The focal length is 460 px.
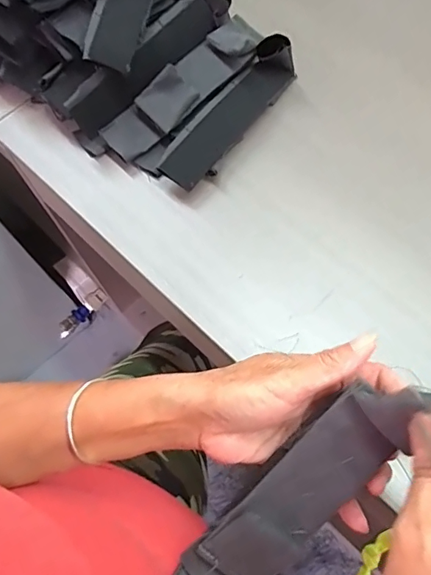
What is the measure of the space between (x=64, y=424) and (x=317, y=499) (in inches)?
6.41

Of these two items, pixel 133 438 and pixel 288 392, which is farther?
pixel 133 438

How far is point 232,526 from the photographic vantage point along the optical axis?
265 millimetres

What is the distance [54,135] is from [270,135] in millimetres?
236

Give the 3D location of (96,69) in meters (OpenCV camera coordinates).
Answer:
(-0.114, -0.209, 0.461)

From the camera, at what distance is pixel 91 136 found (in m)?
0.489

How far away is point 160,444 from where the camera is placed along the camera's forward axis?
29.3 cm

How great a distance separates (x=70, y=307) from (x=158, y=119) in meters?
0.583

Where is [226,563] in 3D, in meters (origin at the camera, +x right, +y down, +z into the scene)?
(0.007, 0.169, 0.273)

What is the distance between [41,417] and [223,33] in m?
0.414

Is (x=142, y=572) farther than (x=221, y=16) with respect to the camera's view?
No

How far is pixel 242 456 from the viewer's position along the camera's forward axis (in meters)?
0.278

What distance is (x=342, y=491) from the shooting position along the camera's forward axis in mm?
262

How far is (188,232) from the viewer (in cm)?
45.8

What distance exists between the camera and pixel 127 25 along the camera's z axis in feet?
1.542

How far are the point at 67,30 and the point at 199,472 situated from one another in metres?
0.458

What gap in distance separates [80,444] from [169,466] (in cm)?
19.4

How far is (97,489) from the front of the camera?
0.337 m

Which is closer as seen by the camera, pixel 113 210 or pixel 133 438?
pixel 133 438

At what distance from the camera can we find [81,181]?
49.7cm

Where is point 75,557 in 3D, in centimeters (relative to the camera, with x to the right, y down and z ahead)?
(-7.2, 14.1, 23.3)

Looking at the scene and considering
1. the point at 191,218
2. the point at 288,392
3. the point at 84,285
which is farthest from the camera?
the point at 84,285

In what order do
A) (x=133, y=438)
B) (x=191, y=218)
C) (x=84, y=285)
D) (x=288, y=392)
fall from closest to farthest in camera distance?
1. (x=288, y=392)
2. (x=133, y=438)
3. (x=191, y=218)
4. (x=84, y=285)
